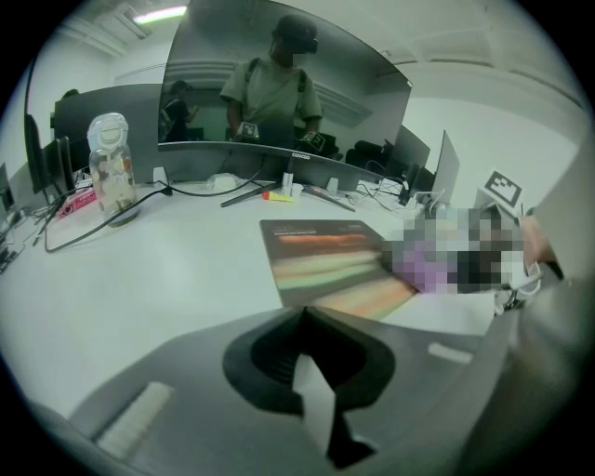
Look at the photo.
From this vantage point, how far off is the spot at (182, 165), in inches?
11.7 in
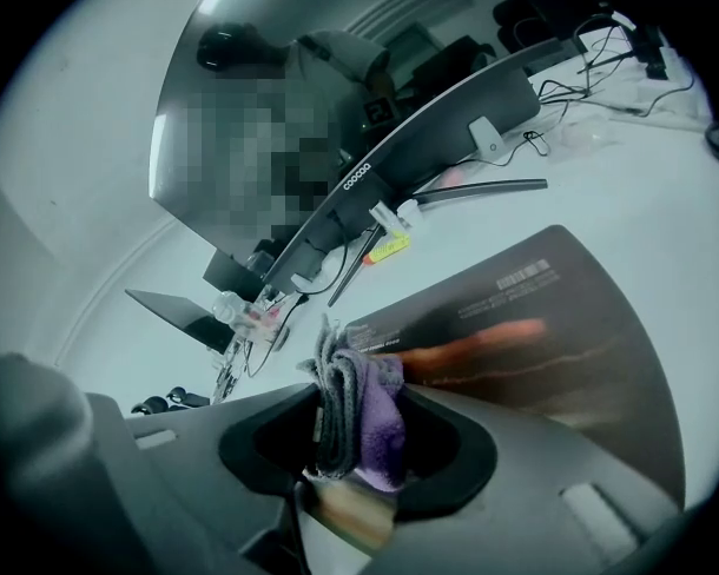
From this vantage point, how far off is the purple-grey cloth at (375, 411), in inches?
3.2 in
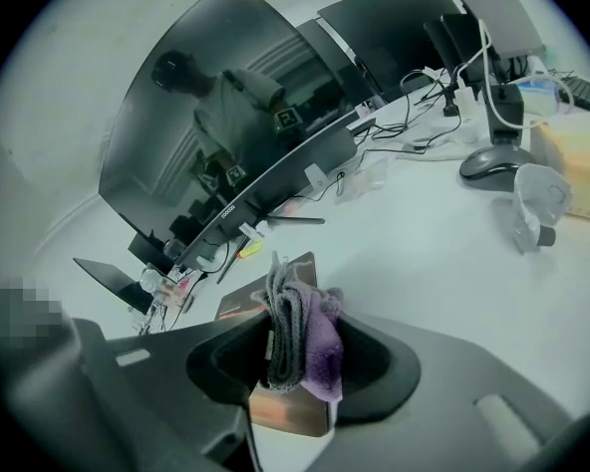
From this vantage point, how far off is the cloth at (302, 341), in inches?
3.3 in
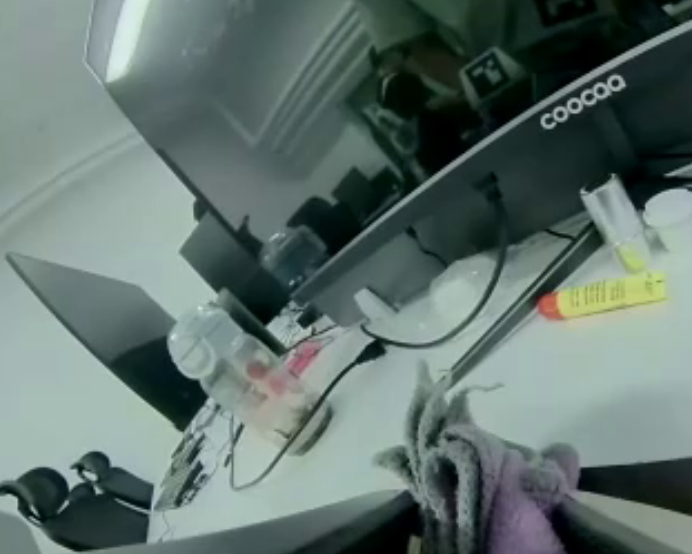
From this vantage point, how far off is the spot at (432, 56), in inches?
6.2 in
